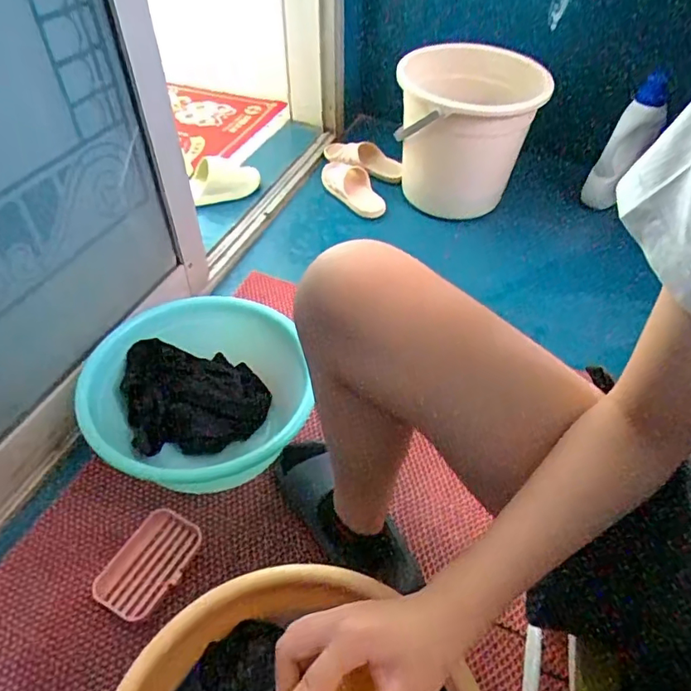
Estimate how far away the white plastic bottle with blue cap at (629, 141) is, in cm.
123.5
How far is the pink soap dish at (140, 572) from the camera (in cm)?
69.6
